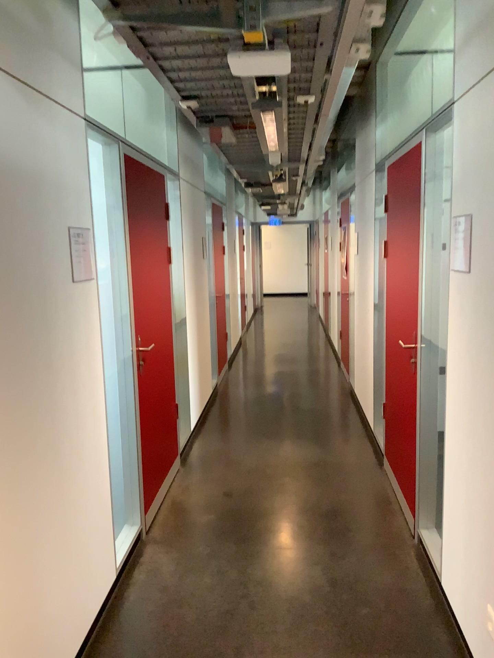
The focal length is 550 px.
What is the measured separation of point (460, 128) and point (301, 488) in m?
2.46

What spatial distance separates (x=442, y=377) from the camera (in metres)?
2.57

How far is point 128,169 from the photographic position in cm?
301

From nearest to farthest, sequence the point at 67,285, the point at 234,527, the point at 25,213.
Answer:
the point at 25,213
the point at 67,285
the point at 234,527

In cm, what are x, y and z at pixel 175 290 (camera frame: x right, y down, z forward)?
(-52, -23, 405)

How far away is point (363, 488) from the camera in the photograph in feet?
11.8

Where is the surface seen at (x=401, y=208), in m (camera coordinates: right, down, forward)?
(0.88, -0.64, 3.11)

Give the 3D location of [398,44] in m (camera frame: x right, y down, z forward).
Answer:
(1.09, -1.99, 3.92)

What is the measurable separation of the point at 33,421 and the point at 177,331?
2333 millimetres

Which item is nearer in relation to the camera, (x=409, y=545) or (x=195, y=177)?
(x=409, y=545)

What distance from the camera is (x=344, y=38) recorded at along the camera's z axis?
192 centimetres

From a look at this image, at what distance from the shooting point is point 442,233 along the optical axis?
239cm

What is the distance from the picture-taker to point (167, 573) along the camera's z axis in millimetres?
2744

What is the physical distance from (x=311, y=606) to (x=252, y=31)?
2.31m

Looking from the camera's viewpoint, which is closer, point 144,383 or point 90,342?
point 90,342

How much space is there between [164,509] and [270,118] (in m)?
2.42

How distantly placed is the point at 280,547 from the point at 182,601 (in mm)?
638

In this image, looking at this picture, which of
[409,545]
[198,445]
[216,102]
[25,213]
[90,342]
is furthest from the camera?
[198,445]

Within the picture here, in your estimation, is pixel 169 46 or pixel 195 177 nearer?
pixel 169 46

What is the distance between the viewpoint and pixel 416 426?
293 cm

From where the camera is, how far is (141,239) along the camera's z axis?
3160mm

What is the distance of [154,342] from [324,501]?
1457 mm

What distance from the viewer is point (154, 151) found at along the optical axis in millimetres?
3730
